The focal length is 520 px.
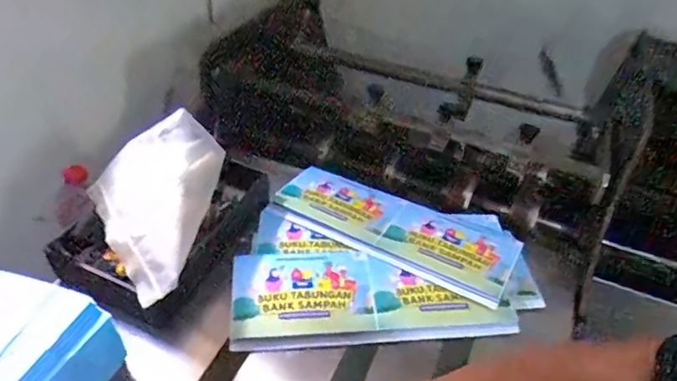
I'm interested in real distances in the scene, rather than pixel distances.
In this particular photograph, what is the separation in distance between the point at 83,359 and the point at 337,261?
0.910 feet

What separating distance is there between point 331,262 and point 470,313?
0.538ft

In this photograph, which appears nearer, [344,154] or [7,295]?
[7,295]

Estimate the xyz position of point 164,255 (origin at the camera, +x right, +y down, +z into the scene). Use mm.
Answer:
(-172, 64, 509)

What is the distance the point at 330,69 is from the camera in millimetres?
701

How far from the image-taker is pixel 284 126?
0.79m

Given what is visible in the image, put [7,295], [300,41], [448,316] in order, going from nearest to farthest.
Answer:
[7,295], [448,316], [300,41]

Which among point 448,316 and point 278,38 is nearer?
point 448,316

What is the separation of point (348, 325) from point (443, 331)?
10.0 cm

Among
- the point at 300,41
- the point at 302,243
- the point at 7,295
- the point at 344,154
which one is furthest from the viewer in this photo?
the point at 344,154

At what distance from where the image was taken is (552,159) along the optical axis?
26.03 inches

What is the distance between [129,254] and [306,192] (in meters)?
0.25

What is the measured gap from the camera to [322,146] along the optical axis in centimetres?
77.6

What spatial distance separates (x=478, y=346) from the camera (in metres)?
0.54

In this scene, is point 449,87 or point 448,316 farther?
point 449,87

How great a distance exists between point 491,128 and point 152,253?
43.6cm

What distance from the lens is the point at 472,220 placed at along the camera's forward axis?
0.66 metres

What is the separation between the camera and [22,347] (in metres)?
0.42

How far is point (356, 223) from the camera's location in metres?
0.65

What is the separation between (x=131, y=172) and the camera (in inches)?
22.54

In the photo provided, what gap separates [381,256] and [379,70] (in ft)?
0.78

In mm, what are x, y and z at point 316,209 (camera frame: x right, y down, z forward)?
(-29, 24, 665)

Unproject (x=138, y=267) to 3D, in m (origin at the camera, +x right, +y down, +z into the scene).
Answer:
(-0.195, 0.075, 0.503)
